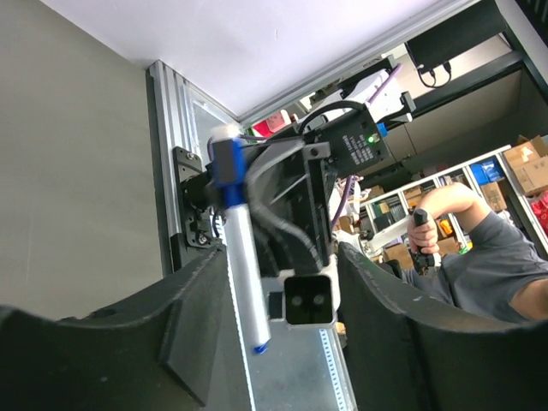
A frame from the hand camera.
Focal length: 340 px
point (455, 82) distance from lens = 162 inches
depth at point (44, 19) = 19 inches
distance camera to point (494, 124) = 167 inches
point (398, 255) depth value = 139 inches
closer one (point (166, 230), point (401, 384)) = Point (401, 384)
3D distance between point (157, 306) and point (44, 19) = 24 inches
